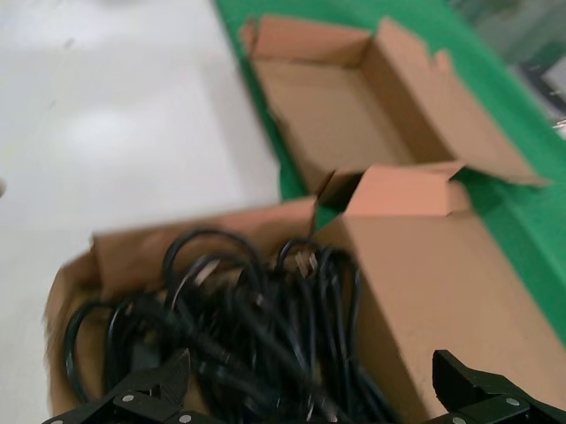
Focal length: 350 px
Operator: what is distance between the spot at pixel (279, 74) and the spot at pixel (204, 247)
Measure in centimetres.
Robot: 29.0
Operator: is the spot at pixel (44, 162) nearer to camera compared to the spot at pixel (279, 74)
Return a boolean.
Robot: True
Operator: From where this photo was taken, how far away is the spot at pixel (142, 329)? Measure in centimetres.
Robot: 24.0
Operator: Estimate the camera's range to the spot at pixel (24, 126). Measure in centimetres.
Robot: 31.8
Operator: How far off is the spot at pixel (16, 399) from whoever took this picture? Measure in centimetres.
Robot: 21.6
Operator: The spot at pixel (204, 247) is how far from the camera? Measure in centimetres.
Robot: 26.8
